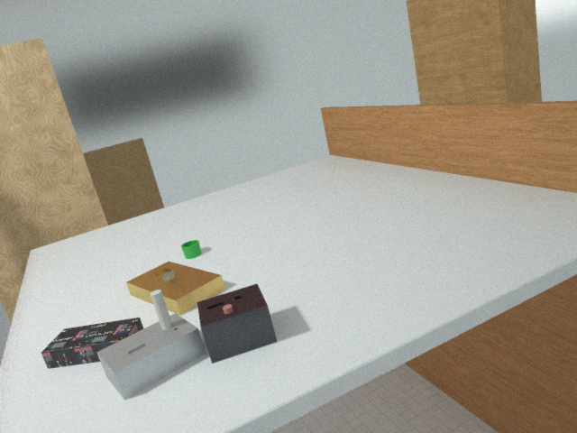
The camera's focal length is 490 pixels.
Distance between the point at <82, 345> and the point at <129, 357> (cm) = 14.5
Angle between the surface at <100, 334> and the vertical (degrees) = 90
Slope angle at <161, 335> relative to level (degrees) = 0
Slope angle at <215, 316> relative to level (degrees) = 0
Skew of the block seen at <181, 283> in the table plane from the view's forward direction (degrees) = 41
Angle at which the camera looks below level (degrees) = 17
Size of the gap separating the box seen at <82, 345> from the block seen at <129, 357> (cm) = 2.3
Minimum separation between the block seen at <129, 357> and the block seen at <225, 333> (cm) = 0.6
